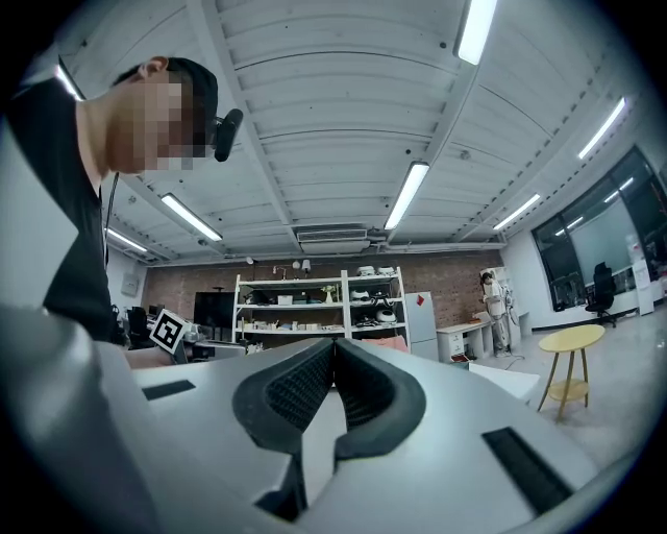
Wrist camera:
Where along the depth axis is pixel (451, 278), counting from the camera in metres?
3.30 metres.
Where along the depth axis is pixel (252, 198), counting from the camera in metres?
2.16 metres.
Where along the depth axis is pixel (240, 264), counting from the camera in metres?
3.53 metres.
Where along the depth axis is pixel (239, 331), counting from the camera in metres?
2.39 metres.
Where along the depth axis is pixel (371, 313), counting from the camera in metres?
3.00 metres.
